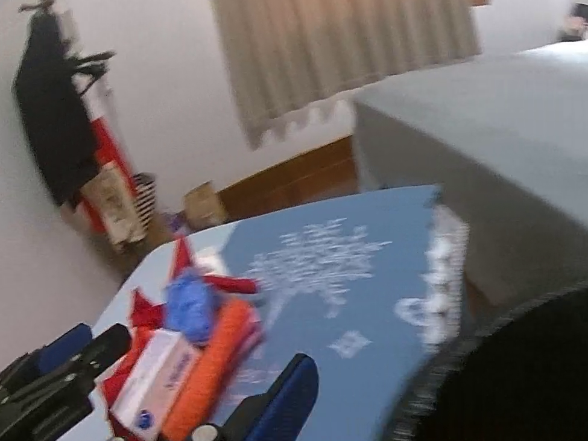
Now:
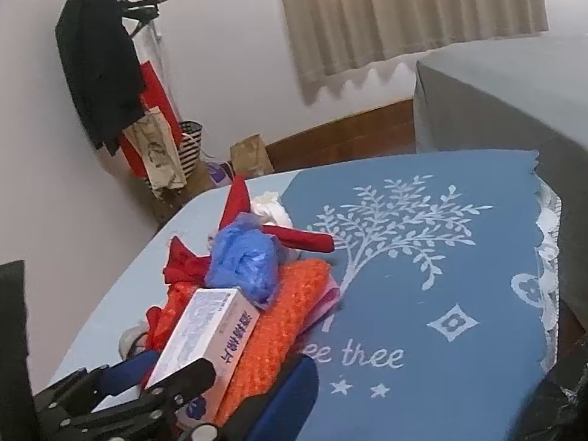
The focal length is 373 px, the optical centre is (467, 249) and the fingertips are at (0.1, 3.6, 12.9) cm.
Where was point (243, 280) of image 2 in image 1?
[184, 324]
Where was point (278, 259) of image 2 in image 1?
[214, 303]
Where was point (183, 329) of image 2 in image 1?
[144, 365]
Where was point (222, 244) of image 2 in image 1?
[171, 294]
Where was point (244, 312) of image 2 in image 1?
[185, 350]
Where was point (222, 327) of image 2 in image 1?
[166, 363]
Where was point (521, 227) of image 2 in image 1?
[412, 258]
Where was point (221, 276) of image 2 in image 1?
[171, 321]
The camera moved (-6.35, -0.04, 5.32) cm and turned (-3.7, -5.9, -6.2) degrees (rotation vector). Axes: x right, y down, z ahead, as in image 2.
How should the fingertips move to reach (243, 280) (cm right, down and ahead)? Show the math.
Match in image 1: (184, 324)
Lens distortion: too large to triangulate
Depth ~ 22.9 cm
Right of the camera ~ -15.9 cm
Down from the camera ~ 2.2 cm
From the fingertips = (right, down, depth) - fingertips = (-15.9, 2.2, 22.9) - (0.1, 3.6, 12.9) = (-16.0, -1.4, 10.0) cm
Between the fingers? no
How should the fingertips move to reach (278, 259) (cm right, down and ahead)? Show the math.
Match in image 1: (214, 303)
Lens distortion: too large to triangulate
Depth ~ 26.1 cm
Right of the camera ~ -14.6 cm
Down from the camera ~ 0.8 cm
From the fingertips = (right, down, depth) - fingertips = (-14.6, 0.8, 26.1) - (0.1, 3.6, 12.9) = (-14.7, -2.8, 13.2) cm
Between the fingers? no
